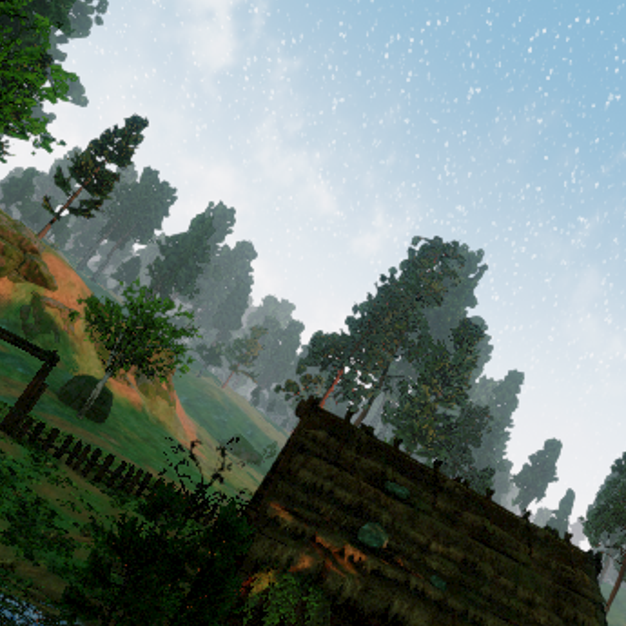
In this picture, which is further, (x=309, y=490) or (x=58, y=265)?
(x=58, y=265)

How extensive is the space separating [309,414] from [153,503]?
8735 millimetres

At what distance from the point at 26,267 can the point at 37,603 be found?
146 ft

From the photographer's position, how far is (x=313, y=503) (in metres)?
16.2

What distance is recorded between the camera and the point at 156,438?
171 ft

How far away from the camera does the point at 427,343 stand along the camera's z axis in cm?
7603

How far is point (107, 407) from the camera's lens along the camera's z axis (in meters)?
45.4

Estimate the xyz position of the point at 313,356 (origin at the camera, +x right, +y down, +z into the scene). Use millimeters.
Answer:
(523, 6046, 74858)

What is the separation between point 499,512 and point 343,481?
20.7 ft

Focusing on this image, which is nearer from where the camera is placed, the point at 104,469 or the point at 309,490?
the point at 309,490

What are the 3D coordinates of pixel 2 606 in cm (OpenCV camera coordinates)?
(-718, 707, 1445)

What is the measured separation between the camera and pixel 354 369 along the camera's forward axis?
71737 millimetres

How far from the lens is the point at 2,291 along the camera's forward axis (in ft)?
176

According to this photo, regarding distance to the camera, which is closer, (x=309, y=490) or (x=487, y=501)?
(x=309, y=490)

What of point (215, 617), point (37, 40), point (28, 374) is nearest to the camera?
point (215, 617)

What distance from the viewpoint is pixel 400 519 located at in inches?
675

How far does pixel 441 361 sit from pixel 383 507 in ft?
184

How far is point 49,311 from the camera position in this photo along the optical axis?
55793 millimetres

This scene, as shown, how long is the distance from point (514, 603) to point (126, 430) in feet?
125

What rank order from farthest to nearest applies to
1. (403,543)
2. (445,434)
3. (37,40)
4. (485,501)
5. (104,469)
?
(37,40) > (445,434) > (104,469) > (485,501) > (403,543)

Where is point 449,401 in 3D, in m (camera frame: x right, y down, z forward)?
(17.31, 11.45, 70.32)

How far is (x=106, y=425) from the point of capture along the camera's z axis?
150 ft

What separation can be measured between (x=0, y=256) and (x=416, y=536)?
4797 cm
